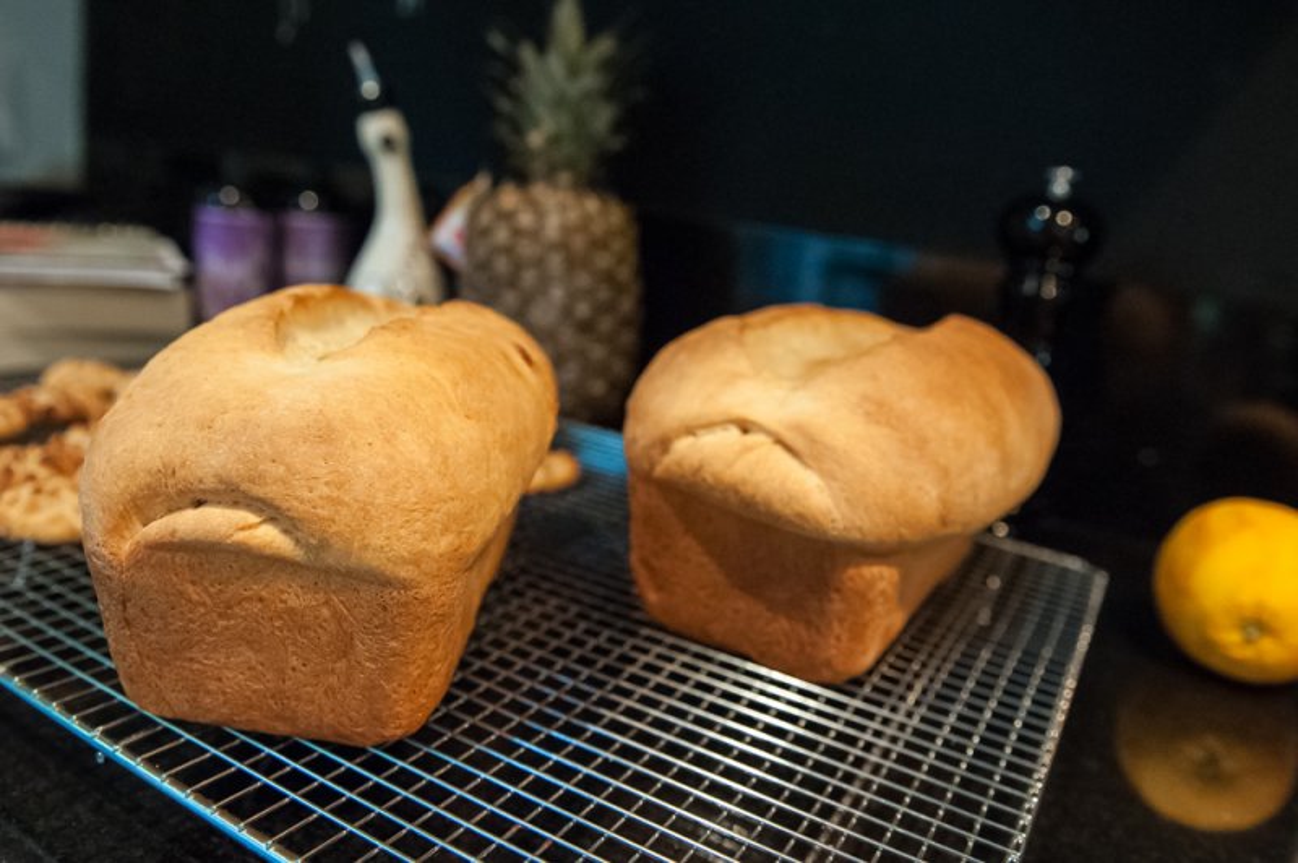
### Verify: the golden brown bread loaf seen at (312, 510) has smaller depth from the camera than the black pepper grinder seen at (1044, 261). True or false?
True.

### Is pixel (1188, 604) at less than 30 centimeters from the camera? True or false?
False.

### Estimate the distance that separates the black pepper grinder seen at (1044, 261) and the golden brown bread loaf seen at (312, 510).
About 411 millimeters apart.

